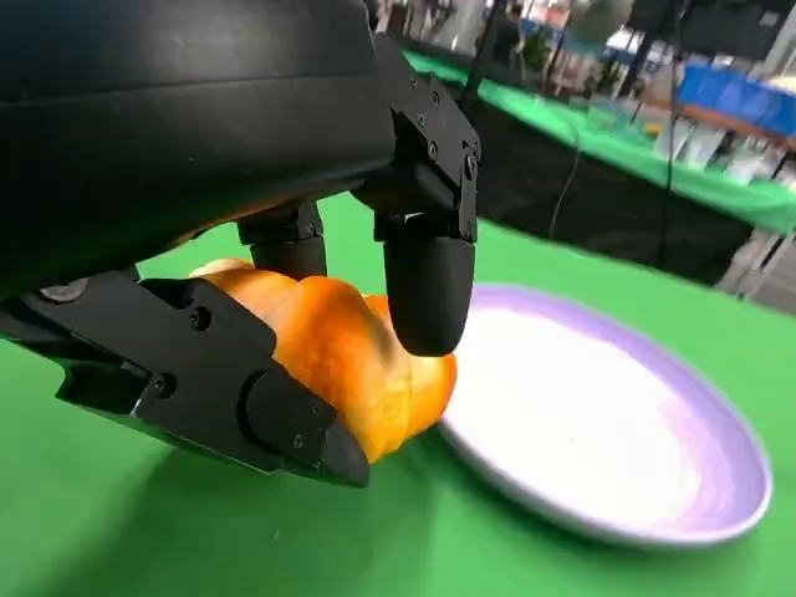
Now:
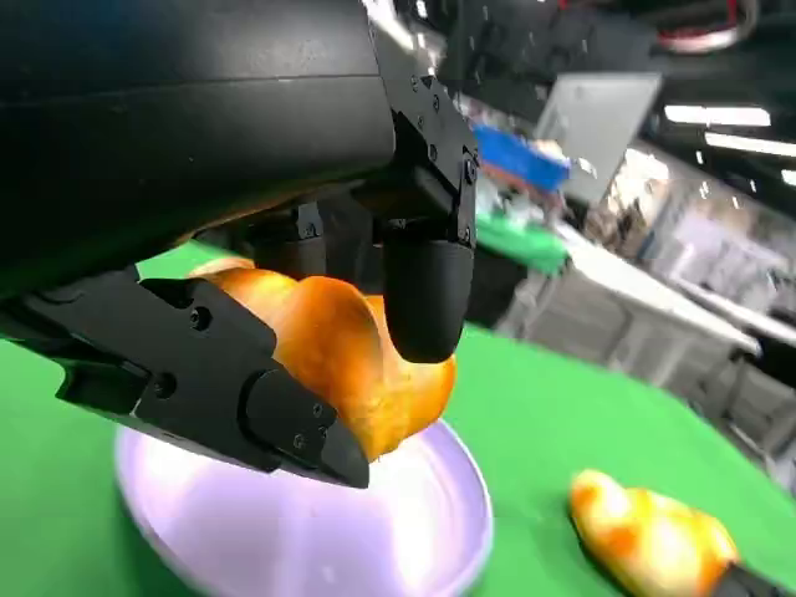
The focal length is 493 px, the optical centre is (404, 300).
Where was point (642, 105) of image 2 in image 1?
out of view
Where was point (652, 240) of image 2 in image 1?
out of view
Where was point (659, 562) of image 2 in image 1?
out of view
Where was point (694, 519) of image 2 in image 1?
out of view
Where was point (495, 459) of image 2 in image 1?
[746, 420]
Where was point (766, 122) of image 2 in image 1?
out of view
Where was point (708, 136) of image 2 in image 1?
out of view
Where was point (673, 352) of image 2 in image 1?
out of view
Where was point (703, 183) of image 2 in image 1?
out of view
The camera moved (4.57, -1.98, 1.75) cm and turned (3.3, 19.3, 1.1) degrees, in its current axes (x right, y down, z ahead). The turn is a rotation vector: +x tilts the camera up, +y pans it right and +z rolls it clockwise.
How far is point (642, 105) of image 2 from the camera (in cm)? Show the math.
In image 1: out of view, so can't triangulate
Depth ~ 130.3 cm
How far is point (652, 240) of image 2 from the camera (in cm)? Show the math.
In image 1: out of view, so can't triangulate
Depth ~ 487.6 cm
